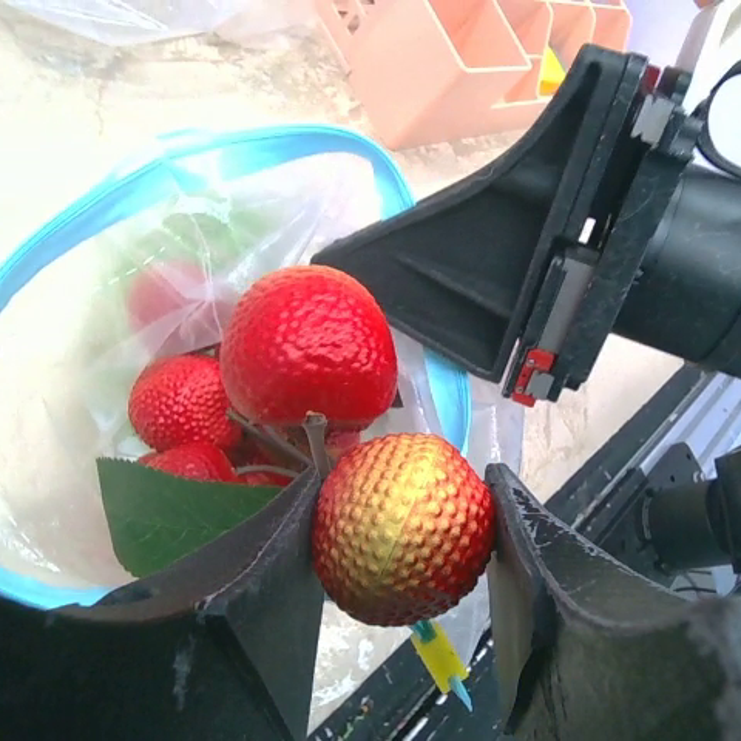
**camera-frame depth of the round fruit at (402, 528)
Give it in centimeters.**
10.7 cm.

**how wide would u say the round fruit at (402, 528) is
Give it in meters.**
0.030 m.

